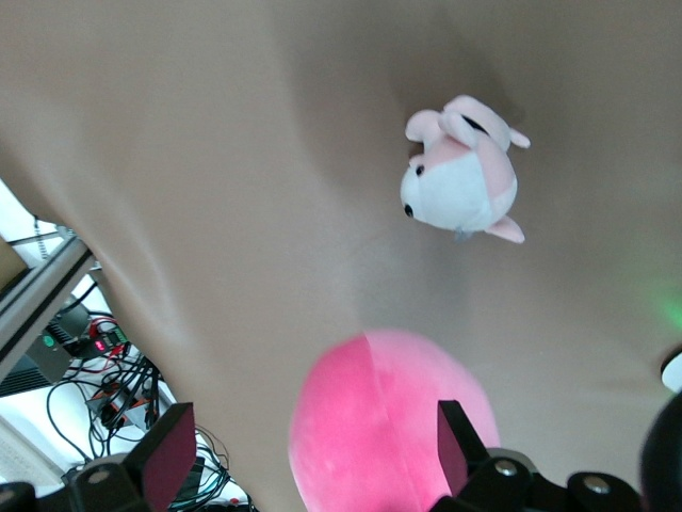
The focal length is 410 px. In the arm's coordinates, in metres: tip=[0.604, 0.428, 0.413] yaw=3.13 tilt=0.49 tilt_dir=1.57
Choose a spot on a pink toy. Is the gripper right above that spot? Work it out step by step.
Pink toy: pixel (458, 187)
Spot straight below the gripper: (329, 112)
Offset right in the picture ≈ 0.126 m
Offset up in the picture ≈ -0.030 m
Picture right, in the arm's axes = (cos(yaw), sin(yaw)) = (cos(3.13), sin(3.13)) = (-1.000, 0.012)
Picture up, in the arm's axes = (-sin(yaw), cos(yaw)) = (-0.012, -1.000)
Move = offset right * picture right + offset up * picture up = 0.126 * (-1.000, 0.012) + (-0.030) * (-0.012, -1.000) = (-0.126, 0.032) m
Target = tip + move = (0.604, 0.428) + (-0.126, 0.032) = (0.478, 0.460) m
Length of the move = sqrt((-0.126)^2 + 0.032^2) = 0.130 m
Lined up (within 0.02 m)? 0.130 >= 0.02, so no
